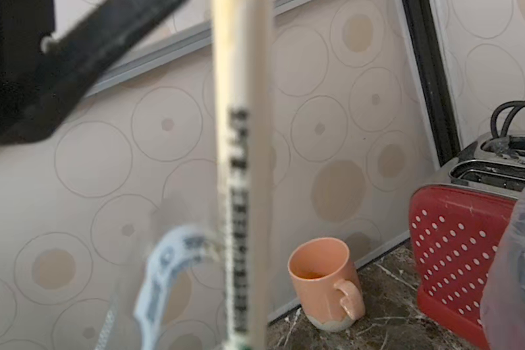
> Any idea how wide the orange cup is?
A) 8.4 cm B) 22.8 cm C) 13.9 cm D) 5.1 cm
A
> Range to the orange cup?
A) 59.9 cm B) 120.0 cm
A
